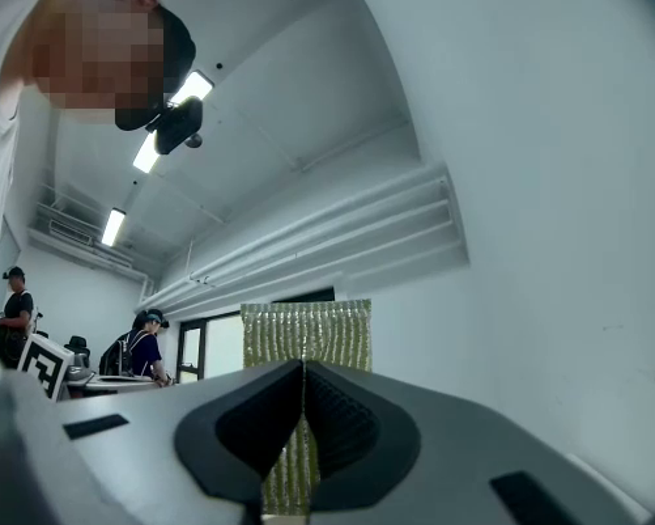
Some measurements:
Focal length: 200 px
**Question:** what is the distance from camera to pixel (271, 159) minus the distance to pixel (479, 261)
**Answer:** 1.14 m

**Question:** I need to know: is pixel (484, 257) nearer the camera than pixel (398, 363) is? Write 1 for yes and 0 for no.
**Answer:** 1

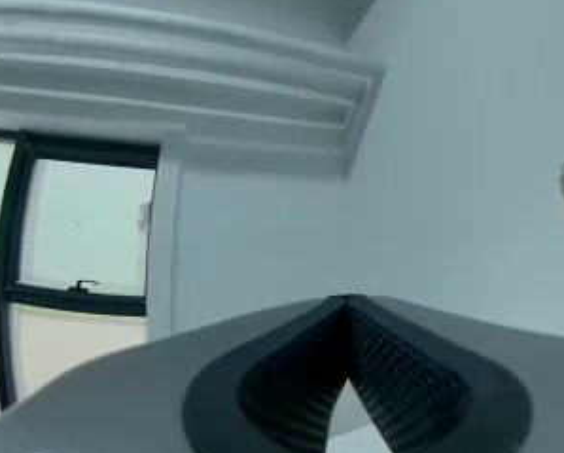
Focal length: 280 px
**Question:** I need to know: is pixel (377, 146) nearer the camera than pixel (551, 207) is? Write 1 for yes and 0 for no.
**Answer:** 0

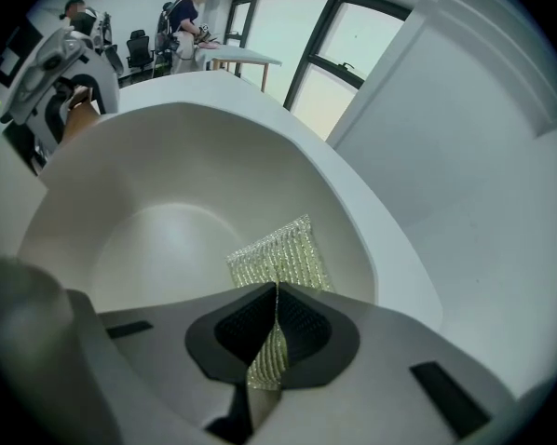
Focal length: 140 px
**Question:** I need to know: is pixel (387, 173) nearer the camera than pixel (389, 134) is? Write 1 for yes and 0 for no.
**Answer:** 0

